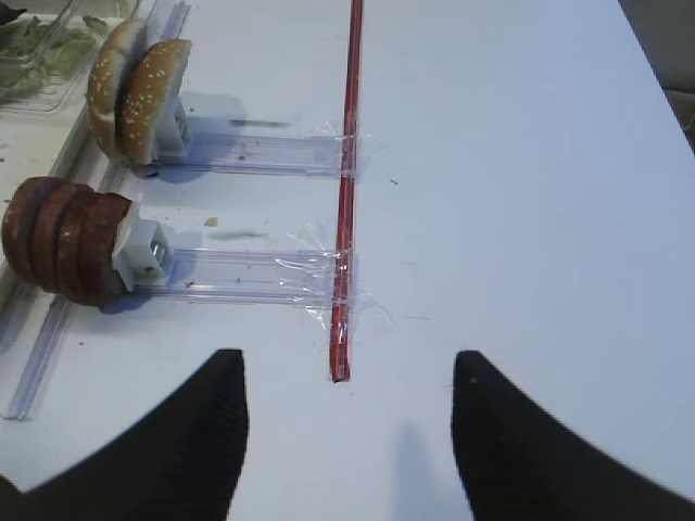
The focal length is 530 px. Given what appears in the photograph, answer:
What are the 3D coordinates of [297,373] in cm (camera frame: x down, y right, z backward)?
(7.3, -3.0, -29.9)

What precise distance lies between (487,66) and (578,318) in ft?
0.82

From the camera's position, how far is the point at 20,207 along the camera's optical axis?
10.79 inches

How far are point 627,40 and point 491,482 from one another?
1.740 ft

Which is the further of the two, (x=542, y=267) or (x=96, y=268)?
(x=542, y=267)

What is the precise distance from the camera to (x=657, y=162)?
1.343ft

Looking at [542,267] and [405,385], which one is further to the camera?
[542,267]

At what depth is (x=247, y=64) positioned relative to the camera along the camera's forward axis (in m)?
0.46

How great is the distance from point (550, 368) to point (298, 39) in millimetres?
355

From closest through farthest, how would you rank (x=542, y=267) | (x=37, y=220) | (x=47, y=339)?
(x=37, y=220)
(x=47, y=339)
(x=542, y=267)

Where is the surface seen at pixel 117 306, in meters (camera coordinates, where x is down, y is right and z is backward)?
(0.037, -0.140, -0.320)

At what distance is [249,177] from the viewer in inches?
15.18

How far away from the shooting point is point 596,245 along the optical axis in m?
0.36

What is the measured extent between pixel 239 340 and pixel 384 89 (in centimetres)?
25.2

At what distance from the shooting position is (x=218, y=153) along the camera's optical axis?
398 mm

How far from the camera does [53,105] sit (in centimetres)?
41.8

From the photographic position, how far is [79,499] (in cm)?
6.5
